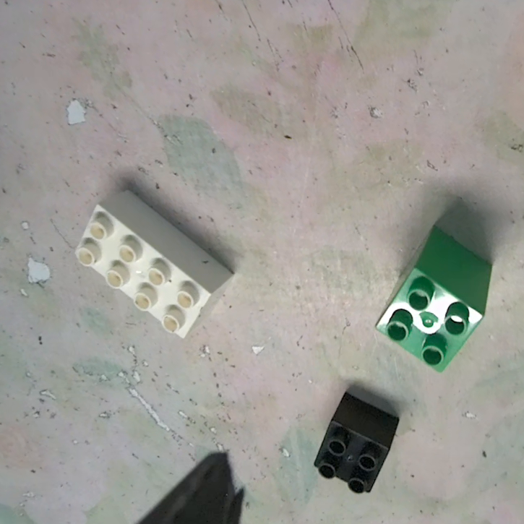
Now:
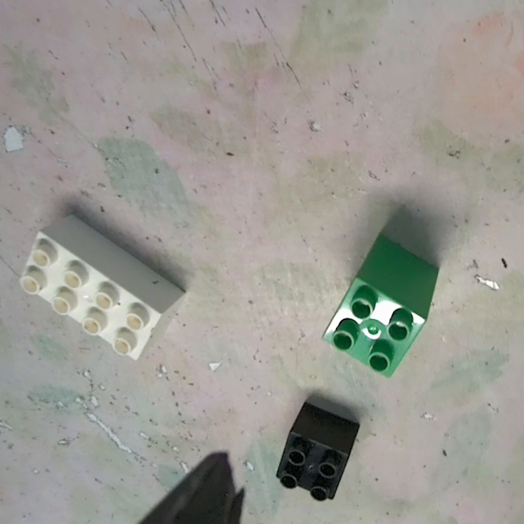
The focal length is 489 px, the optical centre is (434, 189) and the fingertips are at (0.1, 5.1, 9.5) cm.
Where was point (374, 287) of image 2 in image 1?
[431, 279]
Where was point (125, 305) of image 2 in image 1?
[176, 282]
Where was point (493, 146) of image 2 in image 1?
out of view
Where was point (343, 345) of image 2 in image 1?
[397, 336]
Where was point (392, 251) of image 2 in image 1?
[445, 244]
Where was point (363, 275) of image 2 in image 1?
[418, 266]
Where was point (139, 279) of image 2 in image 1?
[189, 257]
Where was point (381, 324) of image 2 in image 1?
[436, 317]
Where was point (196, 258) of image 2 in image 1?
[247, 240]
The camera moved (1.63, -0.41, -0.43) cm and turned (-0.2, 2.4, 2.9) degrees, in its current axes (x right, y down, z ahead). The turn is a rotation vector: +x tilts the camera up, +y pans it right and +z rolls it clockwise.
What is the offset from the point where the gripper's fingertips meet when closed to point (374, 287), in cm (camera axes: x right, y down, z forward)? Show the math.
Same point in image 1: (431, 279)
Lens distortion: small
With the camera's turn undone = (431, 279) rotated by (0.2, -2.4, -2.9) degrees = (415, 278)
Parallax in x = 415 - 374 = 41 px
Pixels from centre = 415 - 434 = -19 px
Depth = (focal length · move right - pixels from centre · move ahead) / parallax = (489 · 1.63 - (-19) · (-0.43)) / 41 = (797.07 - 8.17) / 41 = 788.9 / 41 = 19.2 cm
Right of the camera ≈ -2.4 cm
Down from the camera ≈ 3.6 cm
Offset = (right, down, depth) - fingertips = (-2.4, 3.6, 19.2) - (0.1, 5.1, 9.5) = (-2.5, -1.5, 9.7) cm
Between the fingers? no
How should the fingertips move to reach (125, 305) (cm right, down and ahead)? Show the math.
Same point in image 1: (176, 282)
Lens distortion: small
With the camera's turn undone = (176, 282) rotated by (0.2, -2.4, -2.9) degrees = (155, 296)
Parallax in x = 155 - 125 = 30 px
Pixels from centre = 155 - 434 = -279 px
Depth = (focal length · move right - pixels from centre · move ahead) / parallax = (489 · 1.63 - (-279) · (-0.43)) / 30 = (797.07 - 119.97) / 30 = 677.1 / 30 = 22.6 cm
Right of the camera ≈ -14.4 cm
Down from the camera ≈ 5.0 cm
Offset = (right, down, depth) - fingertips = (-14.4, 5.0, 22.6) - (0.1, 5.1, 9.5) = (-14.5, -0.1, 13.1) cm
Between the fingers? no
